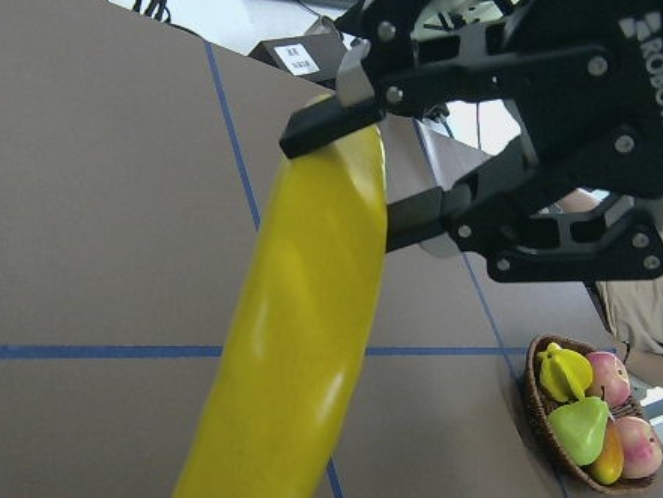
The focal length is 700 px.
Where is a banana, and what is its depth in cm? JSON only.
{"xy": [272, 419], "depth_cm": 20.3}
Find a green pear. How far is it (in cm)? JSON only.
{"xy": [579, 422], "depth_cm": 87.6}
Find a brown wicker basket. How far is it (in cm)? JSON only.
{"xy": [538, 403], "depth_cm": 88.0}
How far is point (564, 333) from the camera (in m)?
1.148
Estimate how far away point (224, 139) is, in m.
0.759
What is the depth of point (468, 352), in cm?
90.2
